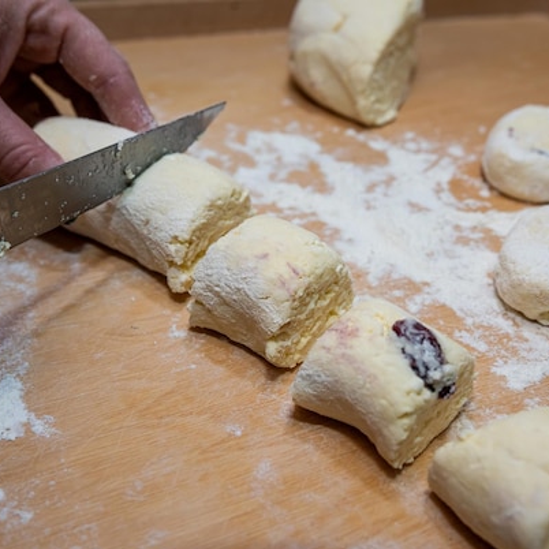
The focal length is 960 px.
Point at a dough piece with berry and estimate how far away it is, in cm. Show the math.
Position in the image: (385, 378)
Edges: (309, 353), (465, 403)
Size in pixels = √((465 - 309)² + (403 - 353)²) = 164 px
Actual size ≈ 4.4 cm
Distance = focal length · actual size / size in pixels = 960 · 4.4 / 164 = 25.8 cm
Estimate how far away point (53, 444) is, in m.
0.26
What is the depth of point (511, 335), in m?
0.30
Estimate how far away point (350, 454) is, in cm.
26.6
